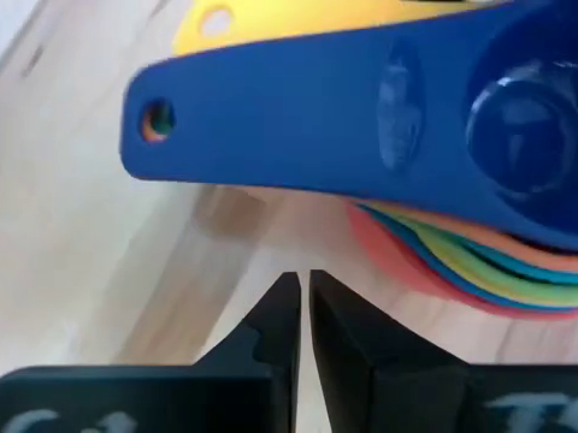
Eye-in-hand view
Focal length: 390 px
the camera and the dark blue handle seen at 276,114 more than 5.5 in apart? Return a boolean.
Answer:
false
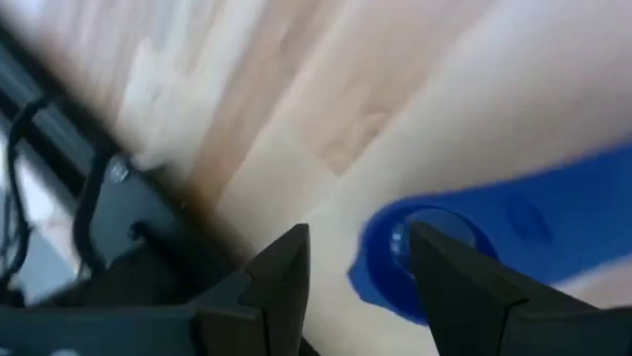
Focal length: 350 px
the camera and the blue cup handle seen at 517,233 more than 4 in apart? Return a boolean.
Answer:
true
